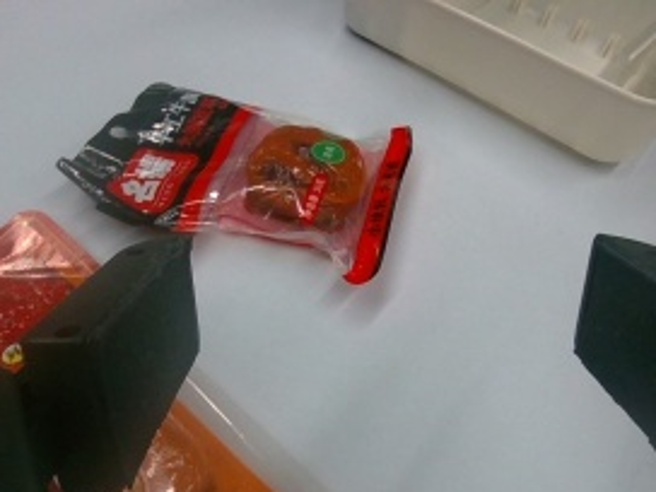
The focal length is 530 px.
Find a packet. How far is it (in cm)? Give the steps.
Location: (198, 162)
Endpoints: (99, 131), (392, 209)
Size in pixels = sqrt((392 - 99)**2 + (209 - 131)**2) = 303 px
True size ~ 15.3 cm
Depth = focal length * true size / size in pixels = 530 * 15.3 / 303 = 26.8 cm
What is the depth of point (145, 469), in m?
0.178
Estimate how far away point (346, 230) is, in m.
0.244
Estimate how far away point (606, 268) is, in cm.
9.4
